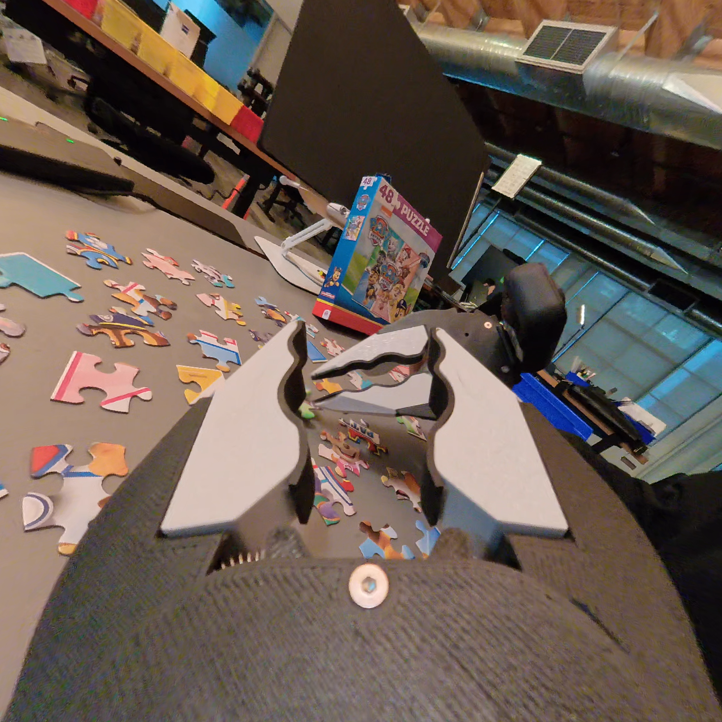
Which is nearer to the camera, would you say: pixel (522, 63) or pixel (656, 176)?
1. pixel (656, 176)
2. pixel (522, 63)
2. pixel (522, 63)
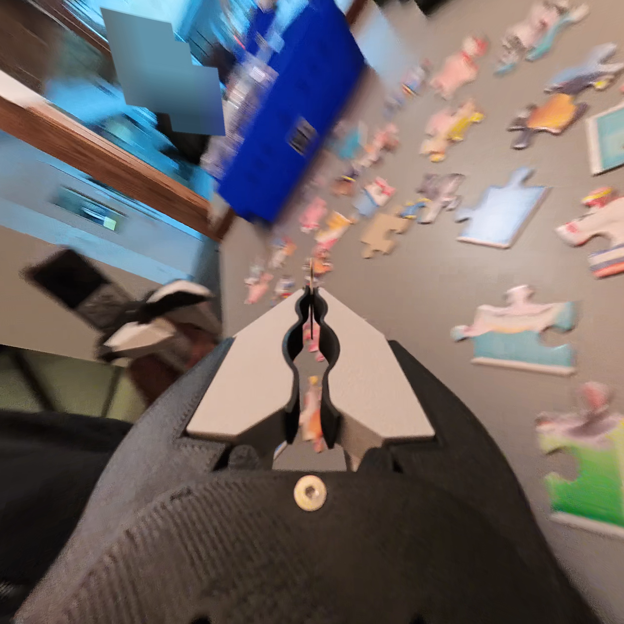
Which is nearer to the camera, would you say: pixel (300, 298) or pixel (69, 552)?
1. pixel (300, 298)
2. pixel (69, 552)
2. pixel (69, 552)
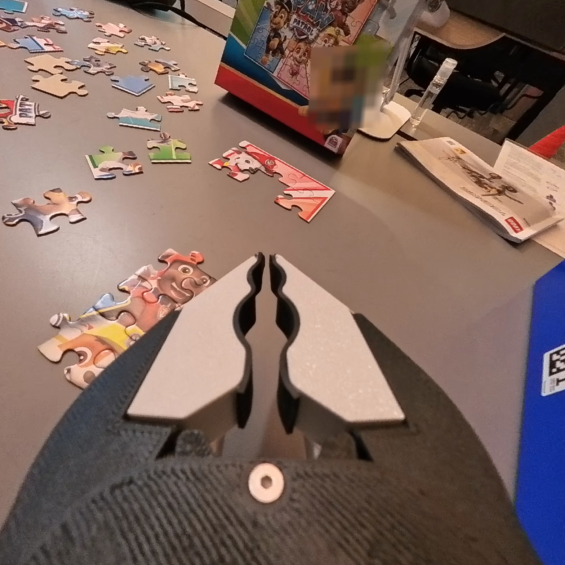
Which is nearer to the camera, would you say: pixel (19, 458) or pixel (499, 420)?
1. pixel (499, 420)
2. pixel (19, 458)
2. pixel (19, 458)
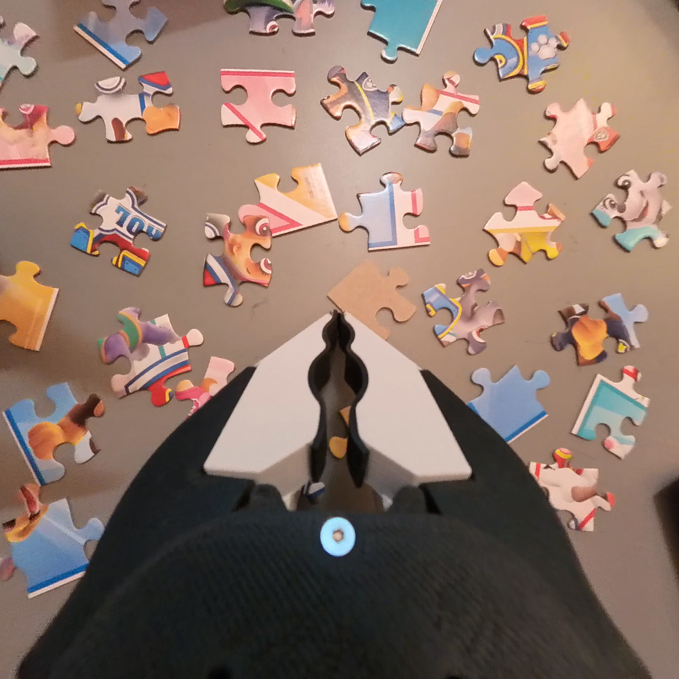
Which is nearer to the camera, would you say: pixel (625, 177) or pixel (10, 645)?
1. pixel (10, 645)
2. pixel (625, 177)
1. pixel (10, 645)
